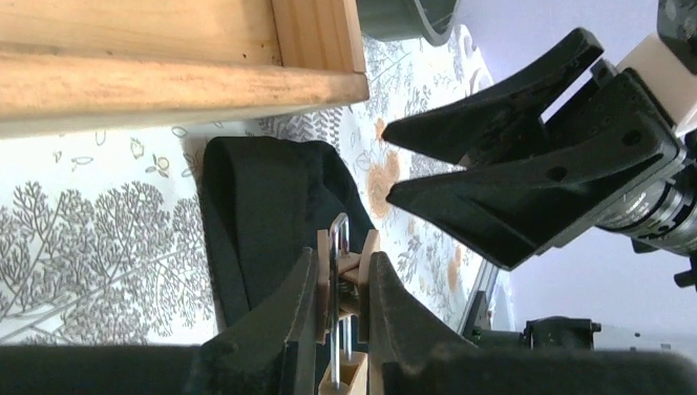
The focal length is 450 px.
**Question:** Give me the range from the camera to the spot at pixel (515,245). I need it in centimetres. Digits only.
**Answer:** 24.0

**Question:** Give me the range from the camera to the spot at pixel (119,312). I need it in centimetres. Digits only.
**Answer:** 17.3

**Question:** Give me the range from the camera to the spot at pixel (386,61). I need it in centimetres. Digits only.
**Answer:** 42.8

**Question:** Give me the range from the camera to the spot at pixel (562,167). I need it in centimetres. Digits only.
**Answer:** 20.3

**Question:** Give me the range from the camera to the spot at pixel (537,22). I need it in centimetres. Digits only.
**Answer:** 67.2

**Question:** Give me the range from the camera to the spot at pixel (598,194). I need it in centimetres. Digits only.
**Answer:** 20.7

